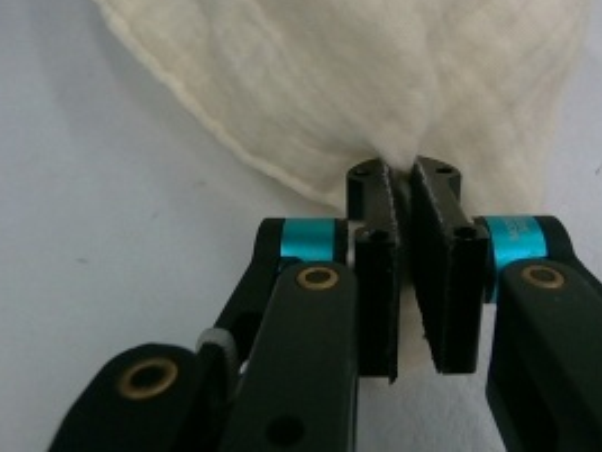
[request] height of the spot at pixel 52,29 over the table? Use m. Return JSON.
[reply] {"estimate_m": 0.000}
